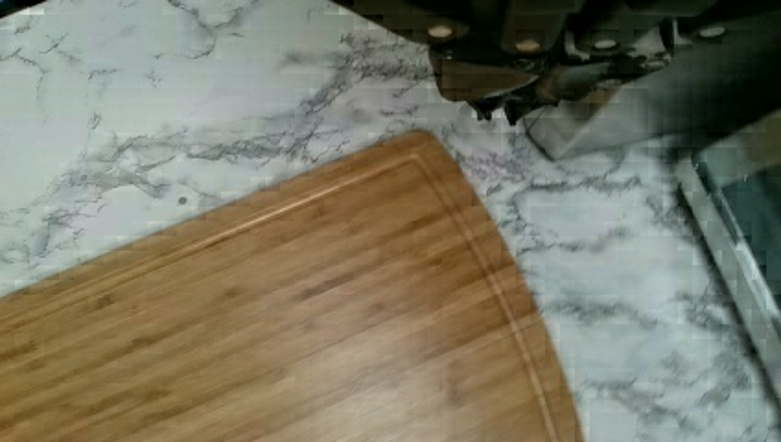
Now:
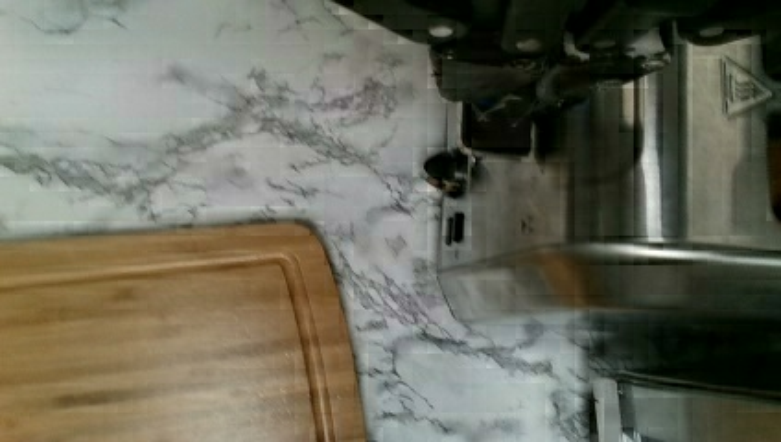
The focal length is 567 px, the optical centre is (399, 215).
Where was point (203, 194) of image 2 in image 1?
[341, 135]
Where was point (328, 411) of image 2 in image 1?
[483, 252]
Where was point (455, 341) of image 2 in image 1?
[558, 183]
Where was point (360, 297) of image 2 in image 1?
[476, 173]
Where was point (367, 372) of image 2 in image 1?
[500, 225]
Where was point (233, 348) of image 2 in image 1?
[402, 228]
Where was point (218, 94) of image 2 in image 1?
[325, 62]
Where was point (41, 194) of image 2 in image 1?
[234, 169]
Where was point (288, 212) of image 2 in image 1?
[402, 129]
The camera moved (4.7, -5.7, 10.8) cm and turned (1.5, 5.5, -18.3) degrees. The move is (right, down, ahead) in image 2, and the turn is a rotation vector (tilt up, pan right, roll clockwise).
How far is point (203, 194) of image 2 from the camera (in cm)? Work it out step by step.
In image 1: (341, 135)
Lens distortion: small
Without the rotation = (341, 135) rotated by (-1.5, -5.5, 18.3) degrees = (313, 126)
Disparity in x = 313 - 203 = 110 px
Pixels from centre = 313 - 399 = -86 px
Depth = (focal length * move right - pixels from centre * move ahead) / disparity = (567 * 4.7 - (-86) * 10.8) / 110 = (2664.9 - (-928.8)) / 110 = 3593.7 / 110 = 32.7 cm
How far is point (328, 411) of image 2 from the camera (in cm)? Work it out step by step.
In image 1: (483, 252)
Lens distortion: small
Without the rotation = (483, 252) rotated by (-1.5, -5.5, 18.3) degrees = (411, 282)
Disparity in y = 282 - 411 = -129 px
Pixels from centre = 282 - 215 = 67 px
Depth = (focal length * move down - pixels from centre * move ahead) / disparity = (567 * (-5.7) - 67 * 10.8) / (-129) = (-3231.9 - 723.6) / (-129) = -3955.5 / (-129) = 30.7 cm
